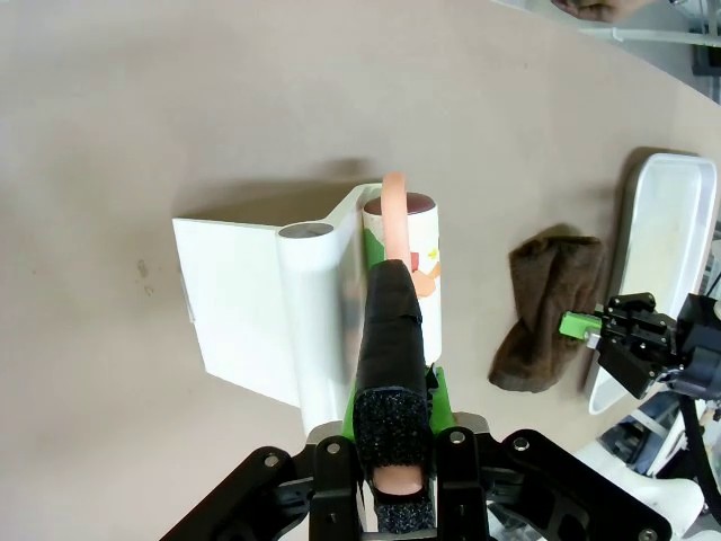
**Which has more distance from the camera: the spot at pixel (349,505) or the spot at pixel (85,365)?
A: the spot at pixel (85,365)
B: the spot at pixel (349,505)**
A

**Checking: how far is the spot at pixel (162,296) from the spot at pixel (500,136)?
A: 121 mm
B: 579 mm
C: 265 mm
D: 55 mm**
C

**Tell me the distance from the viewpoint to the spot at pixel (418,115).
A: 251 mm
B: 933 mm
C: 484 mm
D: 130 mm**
A

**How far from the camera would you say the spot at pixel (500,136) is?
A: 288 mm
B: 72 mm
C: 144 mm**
A

